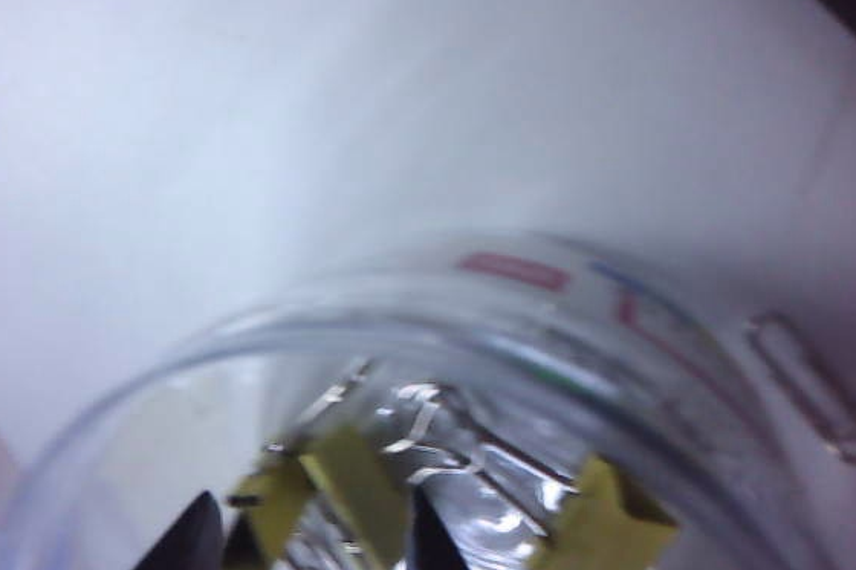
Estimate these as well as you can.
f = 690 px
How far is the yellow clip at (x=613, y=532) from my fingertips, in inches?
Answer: 1.9 in
